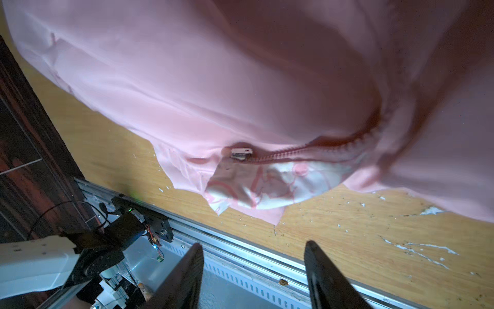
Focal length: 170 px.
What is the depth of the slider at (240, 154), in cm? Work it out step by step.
Real size: about 1.8 cm
Endpoints: (230, 154), (252, 154)
Size in the image = 252 - 230 = 22 px
Distance from the camera = focal length * real size / size in the image = 170 * 1.8 / 22 = 13.9 cm
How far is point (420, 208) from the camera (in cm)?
15.1
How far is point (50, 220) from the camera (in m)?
0.508
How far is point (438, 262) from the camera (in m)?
0.164
